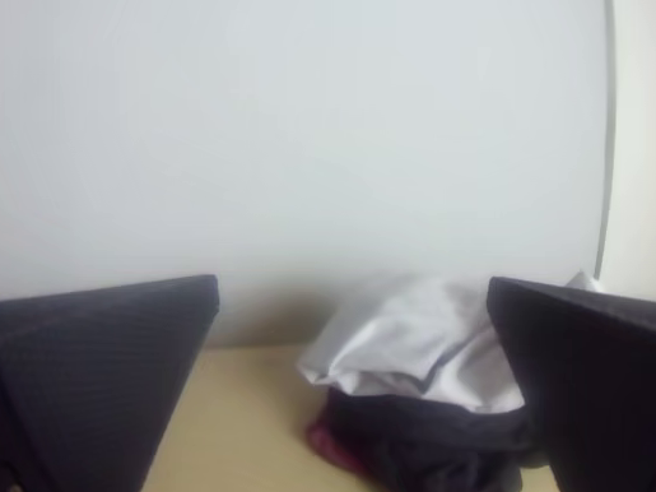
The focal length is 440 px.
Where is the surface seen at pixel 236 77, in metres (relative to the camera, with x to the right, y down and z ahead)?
(-0.132, -0.233, 0.574)

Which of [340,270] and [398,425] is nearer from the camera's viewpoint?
[398,425]

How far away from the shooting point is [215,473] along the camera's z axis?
0.40m

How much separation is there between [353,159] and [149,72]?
0.33 meters

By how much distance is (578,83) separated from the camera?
0.60m

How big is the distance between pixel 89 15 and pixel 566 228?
34.22 inches

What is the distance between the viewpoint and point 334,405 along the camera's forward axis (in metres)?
0.41

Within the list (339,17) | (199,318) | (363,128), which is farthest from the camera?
(363,128)

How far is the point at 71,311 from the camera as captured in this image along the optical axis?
0.200ft

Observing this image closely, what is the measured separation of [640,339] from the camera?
51mm

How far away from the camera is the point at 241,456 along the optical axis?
423mm

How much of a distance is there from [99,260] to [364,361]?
51.6 centimetres

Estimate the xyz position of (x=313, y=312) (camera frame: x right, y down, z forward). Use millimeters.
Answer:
(-24, 113, 731)

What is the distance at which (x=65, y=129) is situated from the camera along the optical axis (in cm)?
58.3

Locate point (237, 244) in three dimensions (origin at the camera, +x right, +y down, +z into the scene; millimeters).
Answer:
(-141, -1, 674)

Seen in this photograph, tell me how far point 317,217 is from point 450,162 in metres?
0.22

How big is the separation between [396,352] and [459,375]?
2.27 inches

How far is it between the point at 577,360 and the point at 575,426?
0.01 m

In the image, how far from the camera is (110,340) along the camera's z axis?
68 millimetres

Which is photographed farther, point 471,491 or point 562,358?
point 471,491

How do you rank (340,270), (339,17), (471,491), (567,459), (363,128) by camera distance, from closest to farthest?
(567,459) → (471,491) → (339,17) → (363,128) → (340,270)

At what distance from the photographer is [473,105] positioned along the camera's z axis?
61.0 cm

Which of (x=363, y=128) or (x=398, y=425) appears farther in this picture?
(x=363, y=128)
